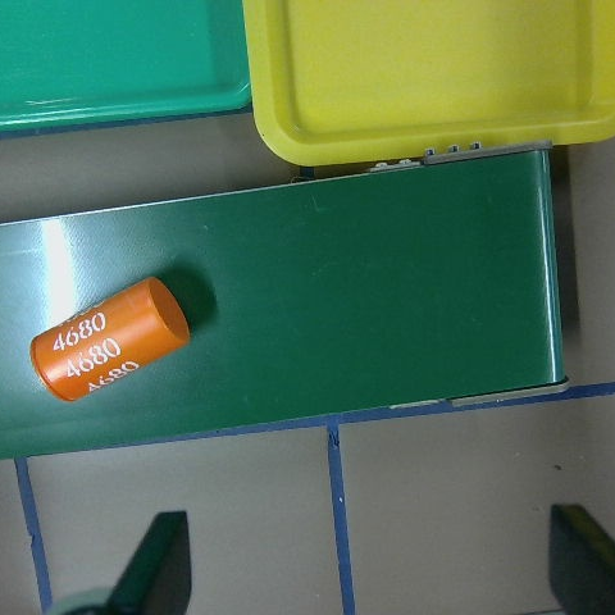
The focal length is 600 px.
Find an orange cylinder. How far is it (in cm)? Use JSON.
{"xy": [137, 326], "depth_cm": 35.3}
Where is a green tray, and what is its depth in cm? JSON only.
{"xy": [388, 287], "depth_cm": 37.9}
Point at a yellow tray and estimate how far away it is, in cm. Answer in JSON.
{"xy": [360, 80], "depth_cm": 42.2}
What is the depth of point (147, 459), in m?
0.471
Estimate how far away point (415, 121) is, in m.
0.428
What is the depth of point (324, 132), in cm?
42.7
